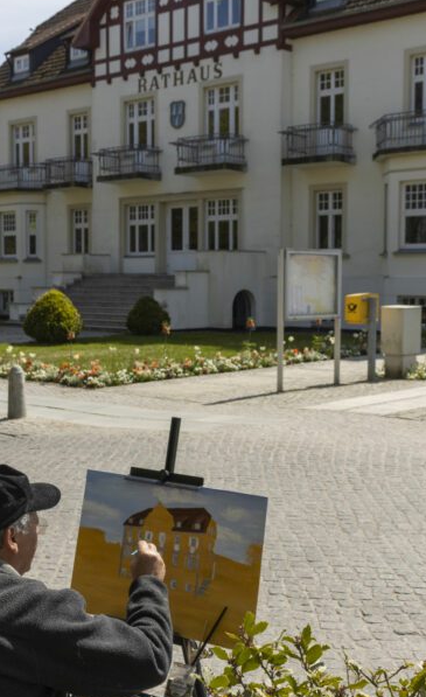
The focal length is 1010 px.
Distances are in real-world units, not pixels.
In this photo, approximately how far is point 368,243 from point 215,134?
6759mm

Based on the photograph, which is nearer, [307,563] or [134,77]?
[307,563]

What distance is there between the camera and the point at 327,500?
892cm

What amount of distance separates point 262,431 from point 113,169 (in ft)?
78.9

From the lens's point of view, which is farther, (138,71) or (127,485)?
(138,71)

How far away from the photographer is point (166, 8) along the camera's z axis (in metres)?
34.3

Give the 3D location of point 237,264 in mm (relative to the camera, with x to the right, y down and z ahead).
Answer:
(742, -2535, 30686)

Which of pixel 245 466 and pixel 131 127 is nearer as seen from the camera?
pixel 245 466

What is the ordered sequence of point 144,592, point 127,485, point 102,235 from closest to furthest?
point 144,592, point 127,485, point 102,235

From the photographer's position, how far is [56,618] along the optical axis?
258 centimetres

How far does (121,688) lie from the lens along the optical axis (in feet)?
8.65

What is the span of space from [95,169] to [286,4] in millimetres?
9875

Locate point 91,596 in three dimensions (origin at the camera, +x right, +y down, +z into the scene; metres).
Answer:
(-0.46, 0.93, 3.81)

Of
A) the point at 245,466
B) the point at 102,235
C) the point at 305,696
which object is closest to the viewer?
the point at 305,696

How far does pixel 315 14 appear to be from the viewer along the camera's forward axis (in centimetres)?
3025

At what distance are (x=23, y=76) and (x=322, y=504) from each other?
117ft

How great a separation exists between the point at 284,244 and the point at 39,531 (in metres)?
29.0

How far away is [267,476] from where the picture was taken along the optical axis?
996 centimetres

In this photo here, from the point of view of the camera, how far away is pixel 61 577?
6.74m

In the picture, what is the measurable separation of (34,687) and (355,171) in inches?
1111

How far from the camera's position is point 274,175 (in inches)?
1233

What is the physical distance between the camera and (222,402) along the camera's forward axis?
15878mm

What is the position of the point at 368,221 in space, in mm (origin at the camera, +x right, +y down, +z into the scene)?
(4518, -3699, 29504)
